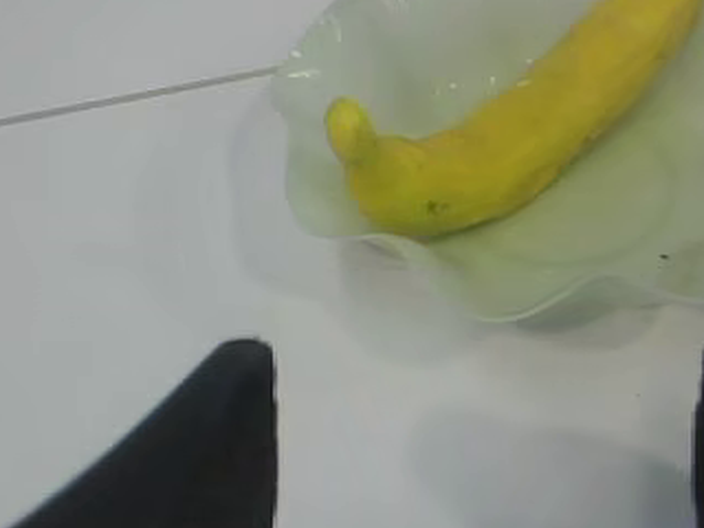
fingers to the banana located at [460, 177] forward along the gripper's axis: 0.260 meters
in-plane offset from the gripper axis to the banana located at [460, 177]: 0.006 meters left / 0.081 meters down
